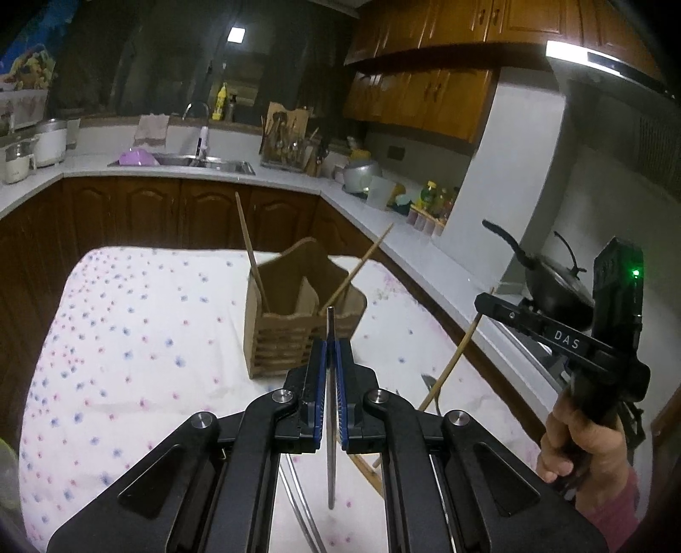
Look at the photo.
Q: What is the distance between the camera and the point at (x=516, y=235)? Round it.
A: From the viewpoint of this photo, the point at (x=516, y=235) is 71 cm away.
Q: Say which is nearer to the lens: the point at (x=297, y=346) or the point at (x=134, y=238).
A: Of the point at (x=297, y=346) and the point at (x=134, y=238), the lower depth value goes to the point at (x=297, y=346).
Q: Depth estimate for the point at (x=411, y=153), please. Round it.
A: The picture puts the point at (x=411, y=153) at a depth of 147 cm.
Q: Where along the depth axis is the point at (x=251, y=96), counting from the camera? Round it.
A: In this image, the depth of the point at (x=251, y=96) is roughly 144 cm.
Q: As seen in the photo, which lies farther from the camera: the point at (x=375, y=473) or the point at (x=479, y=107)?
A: Comparing how far the point at (x=375, y=473) and the point at (x=479, y=107) are from the camera, the farther is the point at (x=479, y=107).
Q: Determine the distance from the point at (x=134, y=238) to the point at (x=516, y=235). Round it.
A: Measured in 3D, the distance from the point at (x=134, y=238) to the point at (x=516, y=235) is 165 cm.
